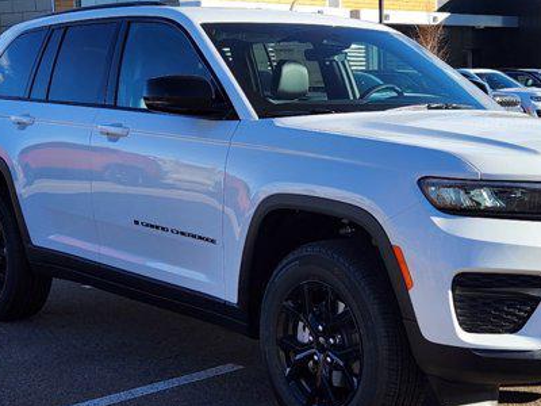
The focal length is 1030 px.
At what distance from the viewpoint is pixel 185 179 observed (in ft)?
16.5

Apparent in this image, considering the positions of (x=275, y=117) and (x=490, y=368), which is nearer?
(x=490, y=368)

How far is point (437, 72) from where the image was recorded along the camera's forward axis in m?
5.87

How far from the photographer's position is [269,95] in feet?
16.5

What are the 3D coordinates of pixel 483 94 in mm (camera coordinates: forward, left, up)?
(5861, -1223, 626)

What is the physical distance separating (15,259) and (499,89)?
19259mm

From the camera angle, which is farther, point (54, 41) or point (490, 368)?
point (54, 41)

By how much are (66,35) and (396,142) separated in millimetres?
2970

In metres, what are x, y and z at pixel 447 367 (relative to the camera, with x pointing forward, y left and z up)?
(3.91, -0.67, -0.63)

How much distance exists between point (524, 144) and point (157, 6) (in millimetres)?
2427

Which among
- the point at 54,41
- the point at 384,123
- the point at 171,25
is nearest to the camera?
the point at 384,123

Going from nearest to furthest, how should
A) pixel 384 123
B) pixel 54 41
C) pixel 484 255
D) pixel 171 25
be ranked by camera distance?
pixel 484 255, pixel 384 123, pixel 171 25, pixel 54 41

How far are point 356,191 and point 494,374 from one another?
0.91 metres

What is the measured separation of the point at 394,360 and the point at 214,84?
1750 millimetres

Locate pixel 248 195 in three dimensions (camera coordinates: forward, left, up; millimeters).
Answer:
(4698, 101, 34)

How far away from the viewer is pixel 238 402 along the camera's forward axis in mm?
5122

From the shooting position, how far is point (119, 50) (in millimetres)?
5871

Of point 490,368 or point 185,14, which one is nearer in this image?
point 490,368

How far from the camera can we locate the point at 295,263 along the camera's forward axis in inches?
176

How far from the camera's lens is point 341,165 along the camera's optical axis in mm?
4293

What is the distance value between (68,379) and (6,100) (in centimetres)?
209

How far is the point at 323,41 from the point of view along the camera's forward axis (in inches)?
223

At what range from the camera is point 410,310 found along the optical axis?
157 inches
